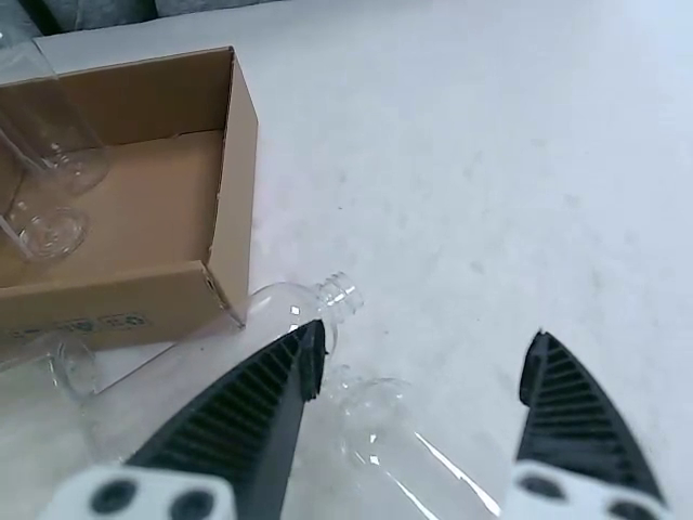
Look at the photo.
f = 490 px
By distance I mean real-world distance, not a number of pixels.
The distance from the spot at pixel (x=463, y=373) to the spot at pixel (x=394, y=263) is 6 cm.
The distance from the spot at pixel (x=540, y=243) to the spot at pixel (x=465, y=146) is 7 cm.
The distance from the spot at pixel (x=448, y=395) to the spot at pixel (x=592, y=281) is 9 cm.
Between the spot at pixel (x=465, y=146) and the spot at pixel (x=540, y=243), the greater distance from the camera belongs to the spot at pixel (x=465, y=146).
